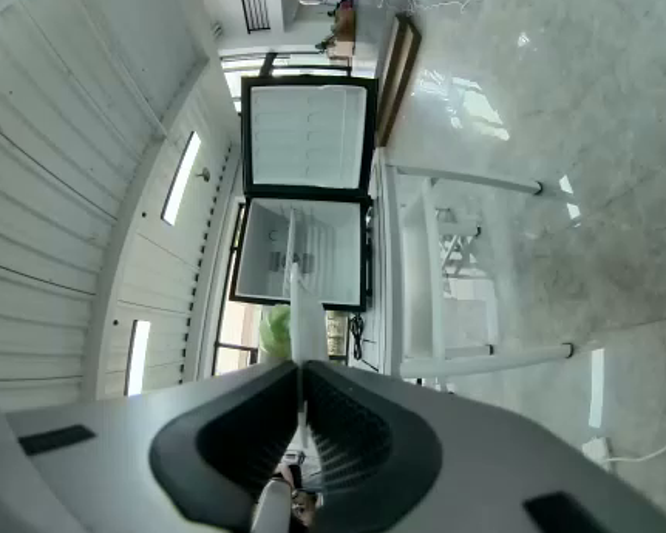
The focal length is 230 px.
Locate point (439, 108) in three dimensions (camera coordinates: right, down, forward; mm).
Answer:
(993, -1398, 1777)

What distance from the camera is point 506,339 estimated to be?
1077 mm

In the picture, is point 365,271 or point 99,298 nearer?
point 365,271

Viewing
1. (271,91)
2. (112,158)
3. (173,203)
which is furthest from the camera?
(173,203)

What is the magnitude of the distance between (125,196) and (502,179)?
2.894 meters

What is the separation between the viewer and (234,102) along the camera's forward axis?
309.7 cm

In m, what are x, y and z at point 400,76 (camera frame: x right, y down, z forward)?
(0.913, -2.367, 2.394)

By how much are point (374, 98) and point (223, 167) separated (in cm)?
417.6

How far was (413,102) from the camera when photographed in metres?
2.321

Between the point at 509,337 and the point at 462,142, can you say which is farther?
the point at 462,142

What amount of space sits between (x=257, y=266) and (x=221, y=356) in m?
3.363

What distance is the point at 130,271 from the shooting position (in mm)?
1926

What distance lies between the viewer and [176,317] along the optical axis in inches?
114.51

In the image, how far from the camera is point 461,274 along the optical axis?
1.525m

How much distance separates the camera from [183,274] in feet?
9.889

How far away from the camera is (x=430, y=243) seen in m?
0.823

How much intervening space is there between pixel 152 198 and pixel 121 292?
1.117m

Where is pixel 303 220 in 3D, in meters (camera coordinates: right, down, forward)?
(-0.127, -0.203, 0.999)

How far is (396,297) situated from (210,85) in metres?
3.995

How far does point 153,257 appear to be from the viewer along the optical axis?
90.94 inches

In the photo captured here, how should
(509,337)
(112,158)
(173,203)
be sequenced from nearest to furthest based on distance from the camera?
(509,337), (112,158), (173,203)

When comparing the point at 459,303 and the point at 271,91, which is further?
the point at 459,303

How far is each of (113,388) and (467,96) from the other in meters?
4.087
